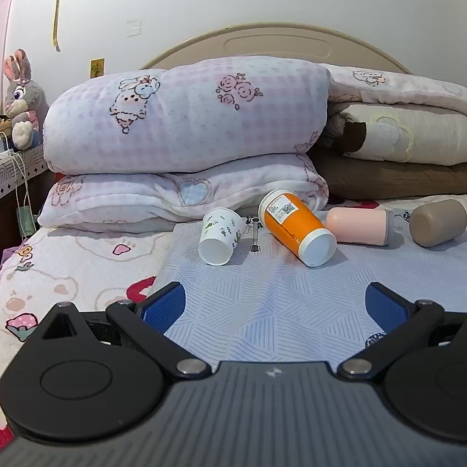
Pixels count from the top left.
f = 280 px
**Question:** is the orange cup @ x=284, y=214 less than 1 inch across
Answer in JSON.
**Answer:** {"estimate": false}

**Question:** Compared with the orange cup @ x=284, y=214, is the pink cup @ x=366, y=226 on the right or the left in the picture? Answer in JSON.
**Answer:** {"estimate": "right"}

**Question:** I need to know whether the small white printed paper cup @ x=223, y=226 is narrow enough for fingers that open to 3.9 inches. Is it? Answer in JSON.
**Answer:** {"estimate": true}

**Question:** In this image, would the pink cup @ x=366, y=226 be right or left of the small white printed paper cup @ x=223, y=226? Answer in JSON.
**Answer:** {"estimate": "right"}

